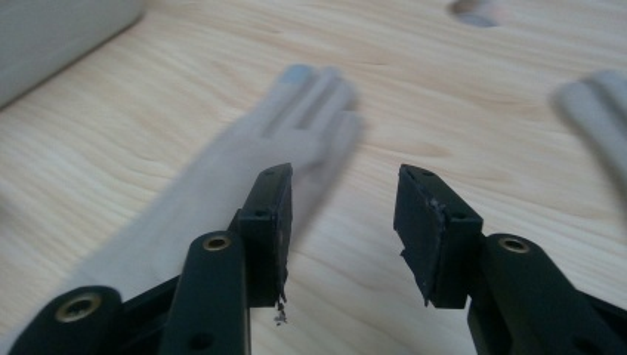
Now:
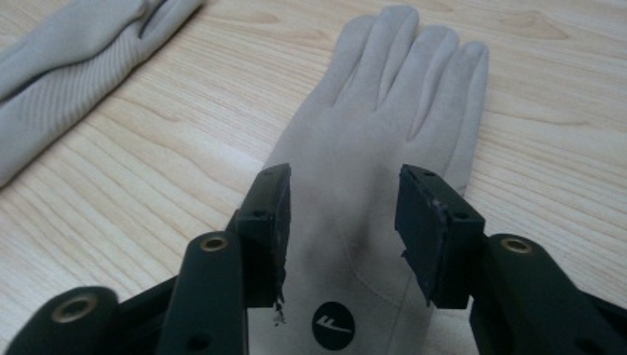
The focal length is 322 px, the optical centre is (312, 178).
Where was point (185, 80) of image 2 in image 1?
[368, 231]
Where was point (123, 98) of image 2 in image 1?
[303, 253]
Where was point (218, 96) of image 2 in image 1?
hidden
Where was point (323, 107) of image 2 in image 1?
hidden
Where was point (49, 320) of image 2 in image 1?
on the gripper
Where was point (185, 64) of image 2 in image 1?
[361, 208]
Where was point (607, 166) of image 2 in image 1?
out of view
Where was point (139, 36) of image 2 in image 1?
[314, 179]
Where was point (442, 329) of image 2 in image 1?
out of view
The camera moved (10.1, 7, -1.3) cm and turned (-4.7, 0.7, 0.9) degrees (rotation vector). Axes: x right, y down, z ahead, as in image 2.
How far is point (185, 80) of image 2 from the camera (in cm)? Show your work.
Same point in image 1: (368, 231)
Lens distortion: small
With the camera's turn undone = (368, 231) rotated by (4.7, -0.7, -0.9) degrees = (364, 203)
Shift in x = 364 − 185 = 179 px
Pixels from centre = 364 − 312 = 52 px
Depth = (focal length × move right − pixels from centre × move ahead) ÷ shift = (322 × 10.1 − 52 × (-1.3)) ÷ 179 = (3252.2 − (-67.6)) ÷ 179 = 3319.8 ÷ 179 = 18.5 cm
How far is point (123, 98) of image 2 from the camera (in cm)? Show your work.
Same point in image 1: (303, 253)
Lens distortion: small
With the camera's turn undone = (303, 253) rotated by (4.7, -0.7, -0.9) degrees = (300, 226)
Shift in x = 300 − 123 = 177 px
Pixels from centre = 300 − 312 = -12 px
Depth = (focal length × move right − pixels from centre × move ahead) ÷ shift = (322 × 10.1 − (-12) × (-1.3)) ÷ 177 = (3252.2 − 15.6) ÷ 177 = 3236.6 ÷ 177 = 18.3 cm
